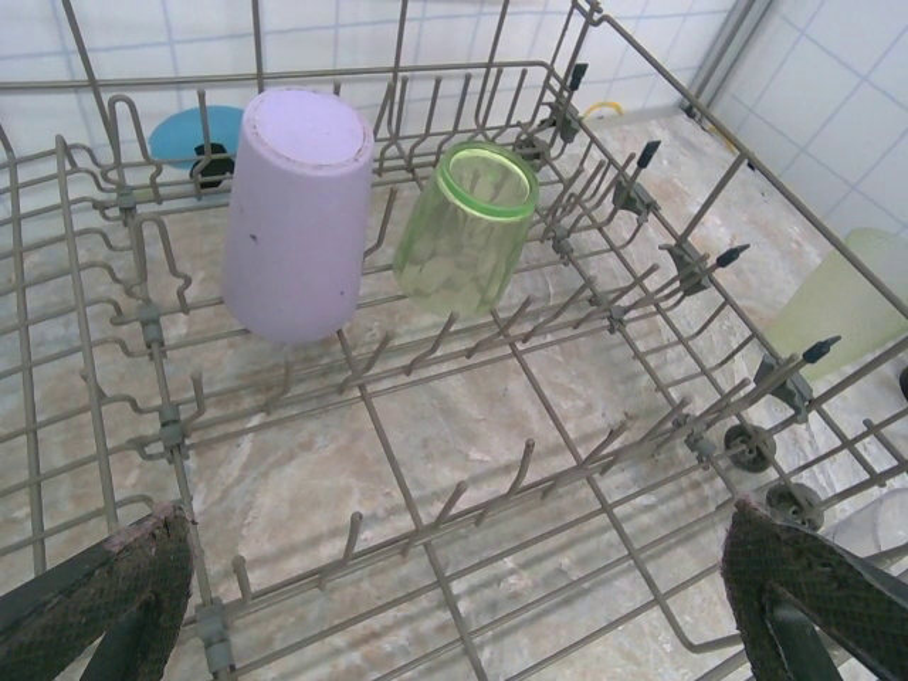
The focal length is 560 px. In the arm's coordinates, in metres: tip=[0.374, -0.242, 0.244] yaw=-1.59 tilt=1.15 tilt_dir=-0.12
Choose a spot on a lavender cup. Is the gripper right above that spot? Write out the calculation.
Lavender cup: pixel (298, 213)
Going straight down, the gripper lands: below the image
Gap right in the image ≈ -0.058 m
Gap up in the image ≈ 0.178 m
Image right, in the arm's axes = (cos(yaw), sin(yaw)) = (cos(-1.59), sin(-1.59)) = (-0.019, -1.000)
Image up, in the arm's axes = (-sin(yaw), cos(yaw)) = (1.000, -0.019)
Move = gap right × image right + gap up × image up = -0.058 × (-0.019, -1.000) + 0.178 × (1.000, -0.019) = (0.179, 0.055) m
Target = tip + move = (0.374, -0.242) + (0.179, 0.055) = (0.553, -0.187) m
Length of the move = √(0.179² + 0.055²) = 0.187 m
Lined up (within 0.02 m)? 0.187 ≥ 0.02, so no
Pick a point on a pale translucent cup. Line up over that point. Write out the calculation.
Pale translucent cup: pixel (844, 305)
Going straight down, the gripper lands: below the image
Gap right in the image ≈ 0.327 m
Gap up in the image ≈ 0.241 m
Image right, in the arm's axes = (cos(yaw), sin(yaw)) = (cos(-1.59), sin(-1.59)) = (-0.019, -1.000)
Image up, in the arm's axes = (-sin(yaw), cos(yaw)) = (1.000, -0.019)
Move = gap right × image right + gap up × image up = 0.327 × (-0.019, -1.000) + 0.241 × (1.000, -0.019) = (0.235, -0.332) m
Target = tip + move = (0.374, -0.242) + (0.235, -0.332) = (0.609, -0.574) m
Length of the move = √(0.235² + (-0.332)²) = 0.407 m
Lined up already (within 0.02 m)? 0.407 ≥ 0.02, so no
